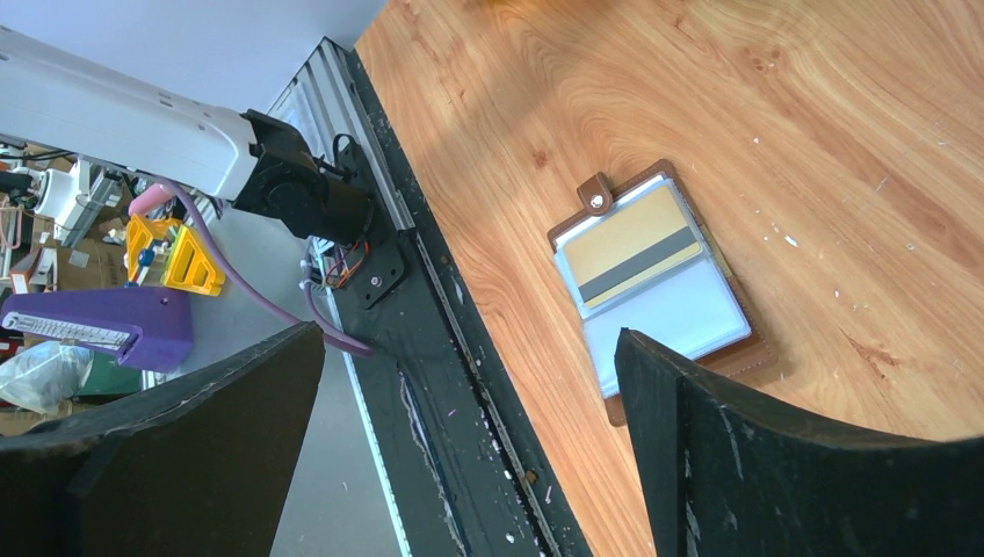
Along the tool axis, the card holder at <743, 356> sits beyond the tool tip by 6 centimetres.
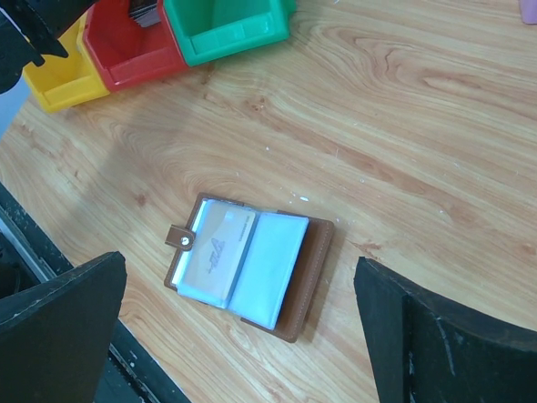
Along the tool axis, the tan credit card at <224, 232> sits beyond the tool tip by 15 centimetres.
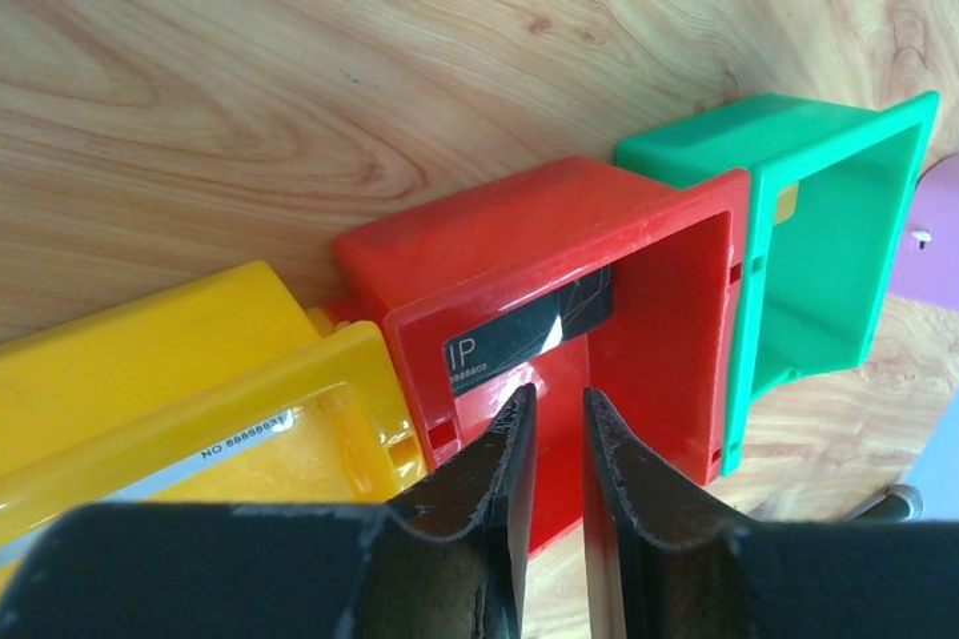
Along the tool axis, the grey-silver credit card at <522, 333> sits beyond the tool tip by 5 centimetres.
